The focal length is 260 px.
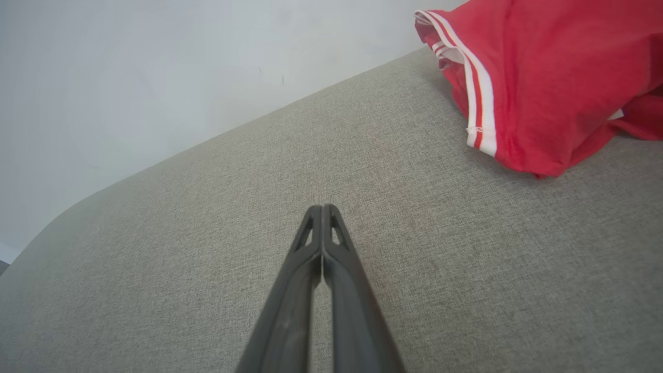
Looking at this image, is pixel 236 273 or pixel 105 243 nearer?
pixel 236 273

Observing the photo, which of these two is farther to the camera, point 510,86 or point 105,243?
point 105,243

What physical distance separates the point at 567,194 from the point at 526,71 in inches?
2.88

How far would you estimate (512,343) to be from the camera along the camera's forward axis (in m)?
0.108

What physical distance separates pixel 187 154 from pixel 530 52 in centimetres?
40.3

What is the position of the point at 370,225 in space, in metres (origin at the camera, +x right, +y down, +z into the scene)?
(0.026, 0.012, 0.168)

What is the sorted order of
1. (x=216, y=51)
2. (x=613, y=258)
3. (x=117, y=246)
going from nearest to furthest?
(x=613, y=258)
(x=117, y=246)
(x=216, y=51)

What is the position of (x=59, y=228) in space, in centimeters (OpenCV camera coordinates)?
(-40.4, 3.3, 36.2)

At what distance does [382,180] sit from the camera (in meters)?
0.187

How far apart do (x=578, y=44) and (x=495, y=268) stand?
0.127 metres

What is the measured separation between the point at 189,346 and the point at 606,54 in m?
0.280

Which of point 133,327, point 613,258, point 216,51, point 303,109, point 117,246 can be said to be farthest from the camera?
point 216,51

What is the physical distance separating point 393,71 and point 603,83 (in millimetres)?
238

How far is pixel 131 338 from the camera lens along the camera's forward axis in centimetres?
18.2

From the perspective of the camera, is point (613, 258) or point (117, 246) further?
point (117, 246)

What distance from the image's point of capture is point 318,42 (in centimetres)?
48.0

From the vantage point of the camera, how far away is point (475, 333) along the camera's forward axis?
0.114 m

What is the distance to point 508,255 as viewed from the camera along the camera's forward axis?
128 mm

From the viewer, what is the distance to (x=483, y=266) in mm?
129

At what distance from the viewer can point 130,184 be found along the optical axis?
1.219 feet

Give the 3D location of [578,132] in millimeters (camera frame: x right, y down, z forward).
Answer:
(123, -36, 121)

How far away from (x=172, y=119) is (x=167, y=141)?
5.8 centimetres

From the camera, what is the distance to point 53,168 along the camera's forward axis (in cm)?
60.9
